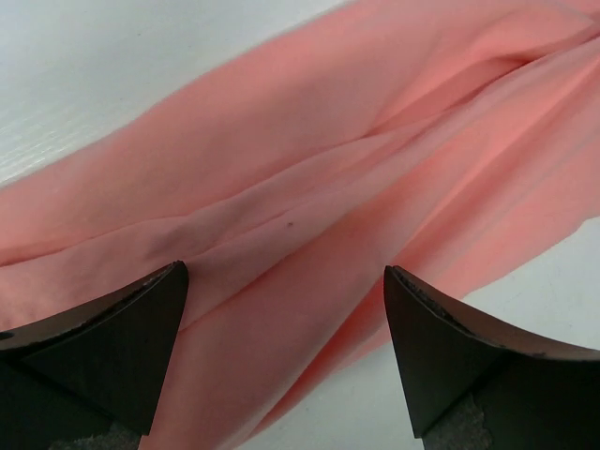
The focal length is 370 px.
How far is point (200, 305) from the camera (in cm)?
15.6
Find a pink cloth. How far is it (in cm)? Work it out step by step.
Position in the image: (417, 135)
Endpoints: (238, 58), (384, 315)
Apparent size = √((384 - 238)² + (315 - 58)²) = 296 px
True size ≈ 13.6 cm
Depth = focal length · true size / apparent size = 370 · 13.6 / 296 = 17.0 cm
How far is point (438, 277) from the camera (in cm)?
19.2
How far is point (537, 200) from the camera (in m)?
0.204
